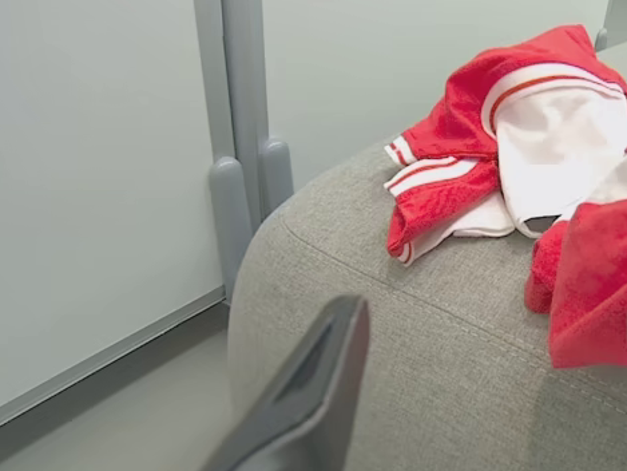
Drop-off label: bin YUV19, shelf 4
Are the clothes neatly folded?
No, they are crumpled and lying loosely.
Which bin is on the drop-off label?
The label gives bin YUV19.
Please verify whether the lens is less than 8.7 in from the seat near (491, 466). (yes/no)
no
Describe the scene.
Crumpled red and white clothing lies on a rounded, greyish fabric seat. Behind it are pale panels with grey edges, and a grey floor shows at the lower left. A dark gripper part reaches in from the bottom.
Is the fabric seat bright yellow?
No, the fabric seat is a greyish beige.
